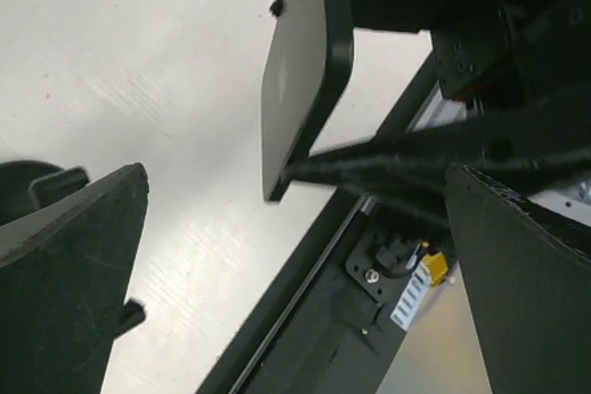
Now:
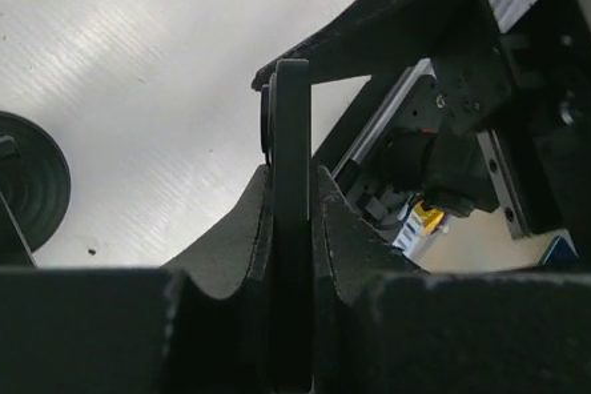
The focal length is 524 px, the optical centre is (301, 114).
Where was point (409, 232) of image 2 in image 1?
[418, 282]
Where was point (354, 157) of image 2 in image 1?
[363, 209]
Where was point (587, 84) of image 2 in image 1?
moved
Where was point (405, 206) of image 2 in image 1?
[413, 257]
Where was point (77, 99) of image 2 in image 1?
[110, 151]
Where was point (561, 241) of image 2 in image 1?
hidden
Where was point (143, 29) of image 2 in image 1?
[169, 89]
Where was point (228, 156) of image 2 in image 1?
[245, 208]
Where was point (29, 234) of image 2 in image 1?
hidden
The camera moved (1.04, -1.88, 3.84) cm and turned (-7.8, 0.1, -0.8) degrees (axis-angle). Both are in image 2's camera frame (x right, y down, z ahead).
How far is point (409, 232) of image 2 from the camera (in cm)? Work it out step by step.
In image 1: (418, 282)
Lens distortion: small
Corrected for the turn = (418, 282) rotated by (7.8, -0.1, 0.8) degrees = (411, 208)
Disparity in y = 208 − 232 = -24 px
Pixels from centre = 208 − 114 = 94 px
Depth = (focal length × move down − pixels from centre × move ahead) ÷ disparity = (524 × (-1.88) − 94 × 3.84) ÷ (-24) = (-985.12 − 360.96) ÷ (-24) = -1346.08 ÷ (-24) = 56.1 cm
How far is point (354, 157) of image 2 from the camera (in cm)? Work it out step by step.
In image 1: (363, 209)
Lens distortion: small
Corrected for the turn = (363, 209) rotated by (7.8, -0.1, 0.8) degrees = (360, 137)
Disparity in y = 137 − 157 = -20 px
Pixels from centre = 137 − 114 = 23 px
Depth = (focal length × move down − pixels from centre × move ahead) ÷ disparity = (524 × (-1.88) − 23 × 3.84) ÷ (-20) = (-985.12 − 88.32) ÷ (-20) = -1073.44 ÷ (-20) = 53.7 cm
